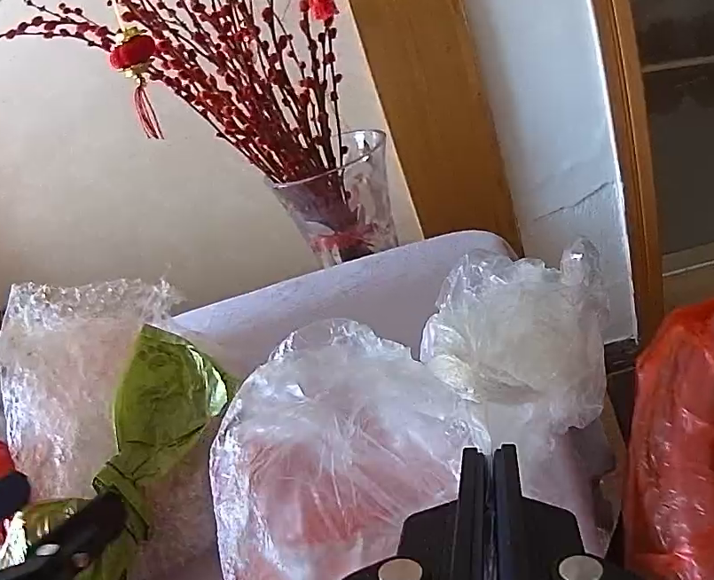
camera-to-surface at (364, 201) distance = 0.563 m.
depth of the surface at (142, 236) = 1.011 m.
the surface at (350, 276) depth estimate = 0.400 m.
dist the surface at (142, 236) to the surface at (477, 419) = 1.000 m.
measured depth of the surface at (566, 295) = 0.154 m.
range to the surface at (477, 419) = 0.129 m.
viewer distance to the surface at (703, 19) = 0.929 m.
